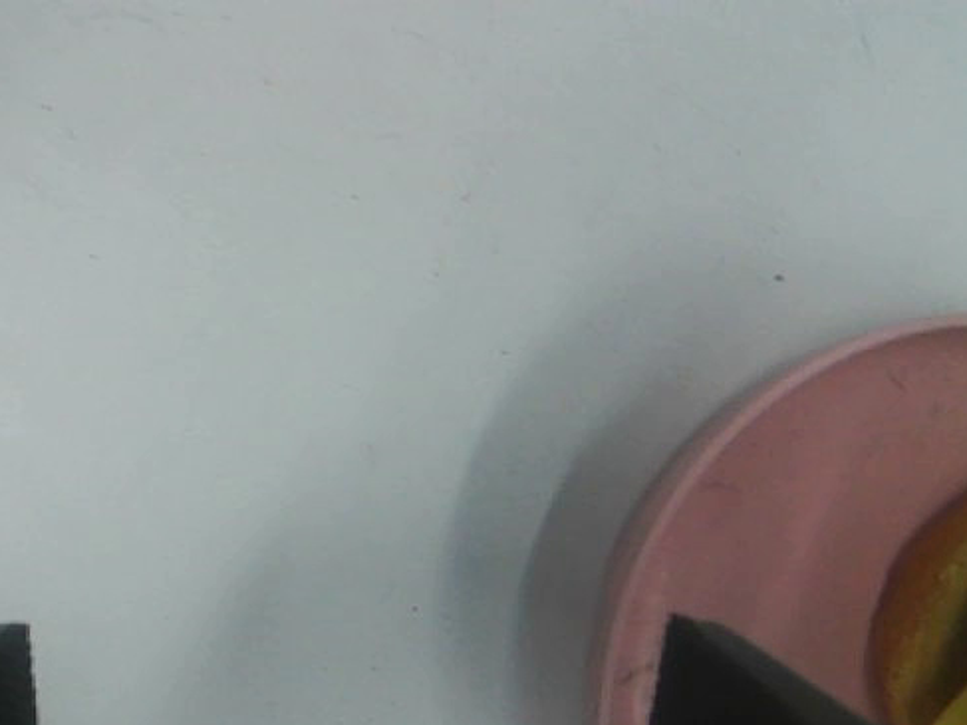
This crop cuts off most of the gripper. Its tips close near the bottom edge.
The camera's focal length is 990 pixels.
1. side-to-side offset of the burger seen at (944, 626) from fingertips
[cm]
About 15.0 cm to the right.
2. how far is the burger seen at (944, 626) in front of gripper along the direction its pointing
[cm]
Roughly 10.9 cm.
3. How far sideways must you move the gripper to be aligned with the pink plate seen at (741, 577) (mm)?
Roughly 111 mm to the right for the pink plate seen at (741, 577).
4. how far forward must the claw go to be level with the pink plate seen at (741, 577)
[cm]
Something like 13.6 cm.
